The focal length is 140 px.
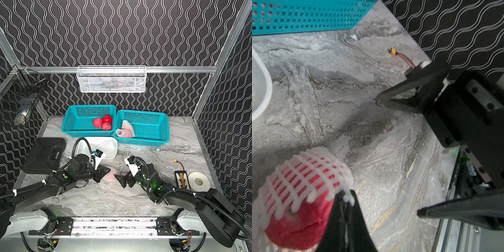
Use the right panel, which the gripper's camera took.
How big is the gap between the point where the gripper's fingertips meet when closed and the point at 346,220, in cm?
2.3

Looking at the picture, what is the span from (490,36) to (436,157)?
42.1cm

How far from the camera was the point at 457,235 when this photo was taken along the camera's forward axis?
31.0 cm

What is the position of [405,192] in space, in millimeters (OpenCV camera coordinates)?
(45, 110, 273)

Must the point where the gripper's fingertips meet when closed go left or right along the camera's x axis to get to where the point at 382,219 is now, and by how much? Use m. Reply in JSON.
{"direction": "right", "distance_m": 0.025}

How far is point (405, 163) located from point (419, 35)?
52.5cm

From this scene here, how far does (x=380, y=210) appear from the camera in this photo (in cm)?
23.0

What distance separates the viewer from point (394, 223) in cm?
23.7

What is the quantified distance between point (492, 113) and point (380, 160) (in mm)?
161

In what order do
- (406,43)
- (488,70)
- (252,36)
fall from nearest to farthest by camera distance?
(252,36) < (406,43) < (488,70)

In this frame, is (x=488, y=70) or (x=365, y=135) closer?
(x=365, y=135)

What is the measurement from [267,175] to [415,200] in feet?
0.812

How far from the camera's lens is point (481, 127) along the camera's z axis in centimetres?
17.5

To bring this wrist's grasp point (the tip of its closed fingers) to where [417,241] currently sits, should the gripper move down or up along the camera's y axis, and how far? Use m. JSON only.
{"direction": "down", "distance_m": 0.127}

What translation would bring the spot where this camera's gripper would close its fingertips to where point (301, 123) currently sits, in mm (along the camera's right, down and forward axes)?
(-95, -49, 101)

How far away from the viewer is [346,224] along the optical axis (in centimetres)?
6.9

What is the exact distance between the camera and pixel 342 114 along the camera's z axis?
0.813 feet

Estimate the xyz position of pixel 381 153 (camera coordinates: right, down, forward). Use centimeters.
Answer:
(0.3, 4.6, 27.1)

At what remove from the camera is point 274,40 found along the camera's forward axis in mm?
212

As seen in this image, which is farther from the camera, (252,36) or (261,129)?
(252,36)

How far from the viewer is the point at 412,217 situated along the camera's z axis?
10.34 inches

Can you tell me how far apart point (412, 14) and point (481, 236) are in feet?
2.200

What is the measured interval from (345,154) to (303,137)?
0.230 feet

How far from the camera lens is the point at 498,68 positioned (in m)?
0.546

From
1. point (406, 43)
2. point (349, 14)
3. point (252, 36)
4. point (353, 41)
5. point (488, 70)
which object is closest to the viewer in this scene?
point (252, 36)

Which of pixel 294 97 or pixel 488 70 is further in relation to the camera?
pixel 488 70

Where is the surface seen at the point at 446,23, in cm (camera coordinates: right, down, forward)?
(23.5, -34.2, 54.9)
